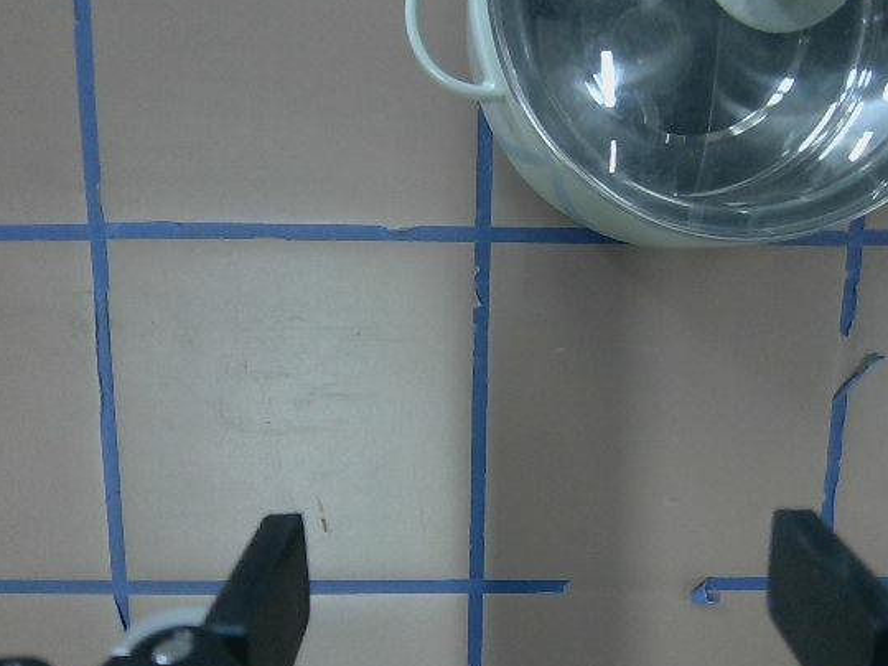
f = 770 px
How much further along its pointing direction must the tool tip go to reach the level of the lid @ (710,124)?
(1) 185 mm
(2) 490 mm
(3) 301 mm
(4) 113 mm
3

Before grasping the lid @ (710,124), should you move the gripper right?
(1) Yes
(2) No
1

